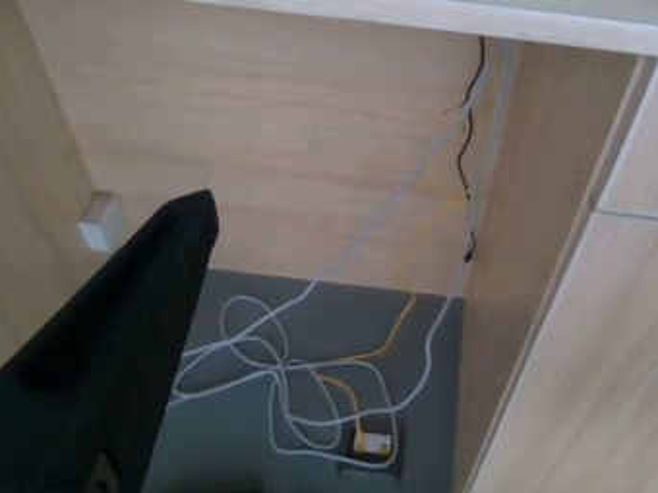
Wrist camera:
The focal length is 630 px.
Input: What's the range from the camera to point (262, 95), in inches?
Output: Looks like 41.1 in.
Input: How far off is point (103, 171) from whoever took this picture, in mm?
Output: Roughly 1244 mm from the viewpoint.
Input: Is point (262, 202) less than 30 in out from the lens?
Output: no
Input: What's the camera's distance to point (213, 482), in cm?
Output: Somewhere near 117.4 cm.
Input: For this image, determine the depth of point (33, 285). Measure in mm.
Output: Its depth is about 1155 mm.
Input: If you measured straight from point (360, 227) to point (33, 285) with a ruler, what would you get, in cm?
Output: Approximately 55.9 cm.
